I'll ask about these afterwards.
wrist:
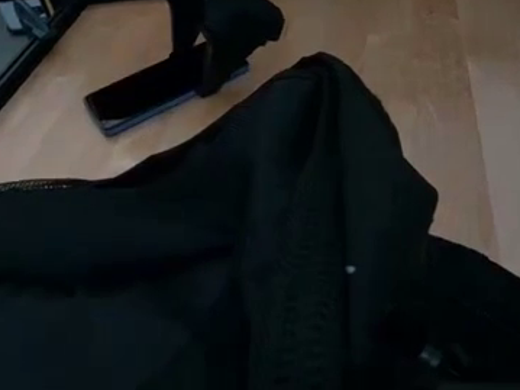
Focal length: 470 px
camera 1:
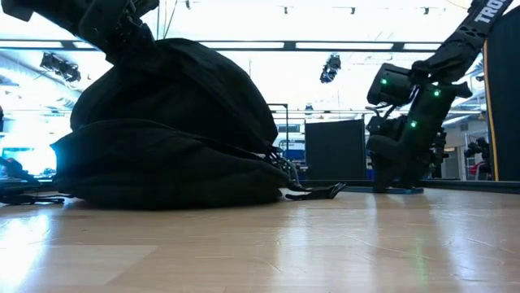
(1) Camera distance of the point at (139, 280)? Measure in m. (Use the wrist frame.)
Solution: 0.281
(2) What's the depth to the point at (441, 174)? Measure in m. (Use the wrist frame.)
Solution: 0.358
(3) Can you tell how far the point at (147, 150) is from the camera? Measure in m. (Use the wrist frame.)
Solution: 0.423
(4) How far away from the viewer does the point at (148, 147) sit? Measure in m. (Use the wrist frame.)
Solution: 0.426
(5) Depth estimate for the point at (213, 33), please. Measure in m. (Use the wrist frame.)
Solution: 0.400
